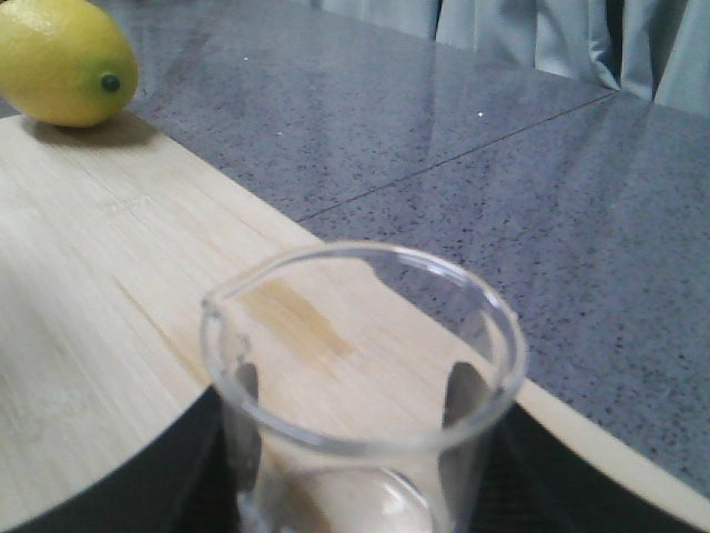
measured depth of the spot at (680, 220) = 27.7 centimetres
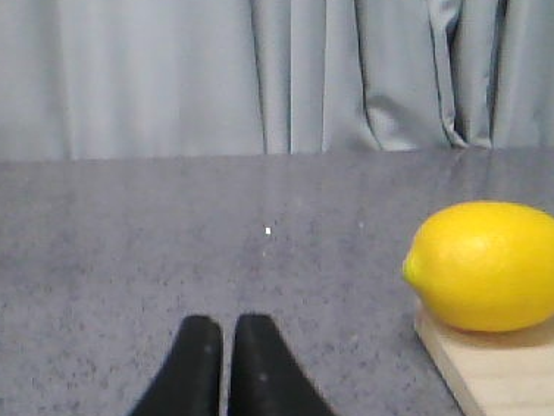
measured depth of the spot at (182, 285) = 46.6 centimetres
